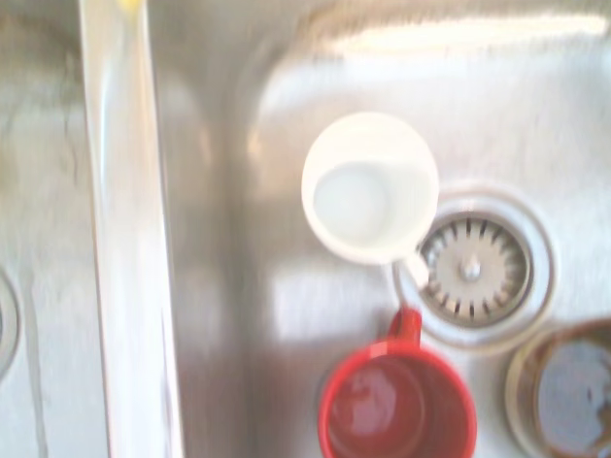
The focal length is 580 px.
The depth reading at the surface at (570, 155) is 17.5 inches.
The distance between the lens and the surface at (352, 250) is 14.0 inches.
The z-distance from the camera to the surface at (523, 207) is 17.4 inches.
